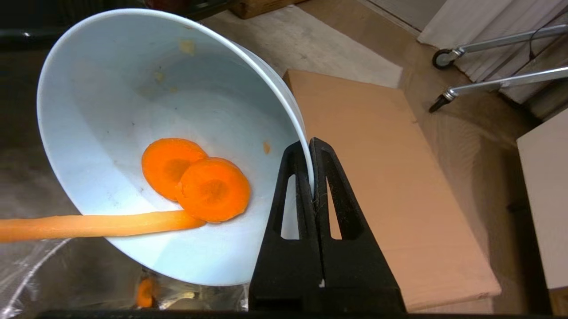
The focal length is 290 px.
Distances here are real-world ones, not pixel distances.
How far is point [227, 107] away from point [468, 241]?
801 millimetres
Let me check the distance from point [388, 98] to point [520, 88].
869 millimetres
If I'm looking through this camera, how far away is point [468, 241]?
727 millimetres
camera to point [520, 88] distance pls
1332 millimetres
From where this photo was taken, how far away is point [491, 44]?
1218 millimetres
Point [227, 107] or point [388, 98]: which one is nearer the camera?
Point [227, 107]
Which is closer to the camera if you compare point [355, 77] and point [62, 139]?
Point [62, 139]
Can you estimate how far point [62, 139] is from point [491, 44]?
1560 millimetres
